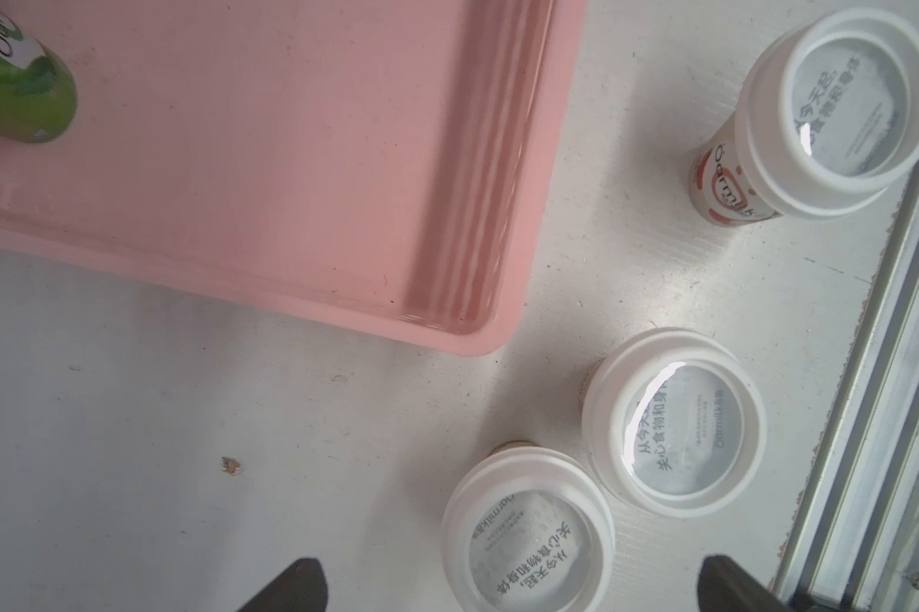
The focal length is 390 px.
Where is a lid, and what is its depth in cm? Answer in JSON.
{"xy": [526, 515], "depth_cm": 15.9}
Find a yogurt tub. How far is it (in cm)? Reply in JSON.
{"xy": [826, 132], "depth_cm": 15.1}
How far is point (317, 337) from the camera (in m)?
0.220
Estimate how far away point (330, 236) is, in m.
0.216
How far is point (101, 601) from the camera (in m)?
0.224
